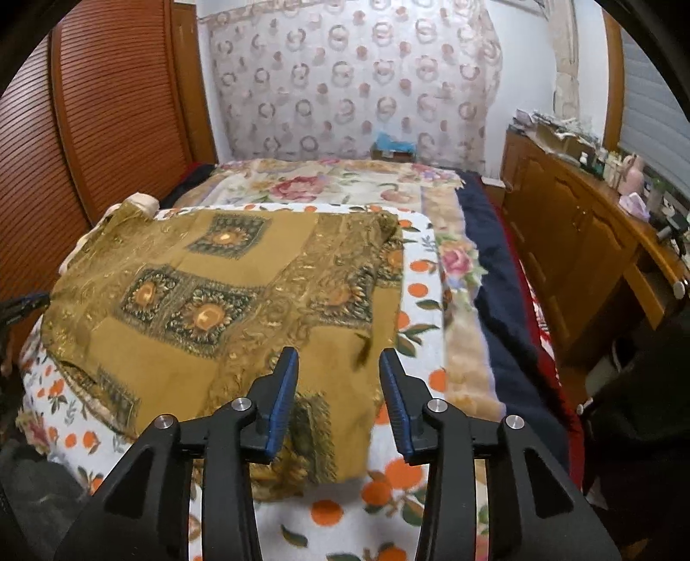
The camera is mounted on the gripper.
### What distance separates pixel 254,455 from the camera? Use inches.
2.5in

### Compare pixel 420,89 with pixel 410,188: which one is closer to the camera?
pixel 410,188

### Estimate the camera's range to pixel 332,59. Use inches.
56.6in

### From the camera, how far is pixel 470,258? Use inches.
27.8in

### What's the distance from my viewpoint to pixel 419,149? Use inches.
70.3in

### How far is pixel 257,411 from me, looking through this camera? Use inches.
3.0in

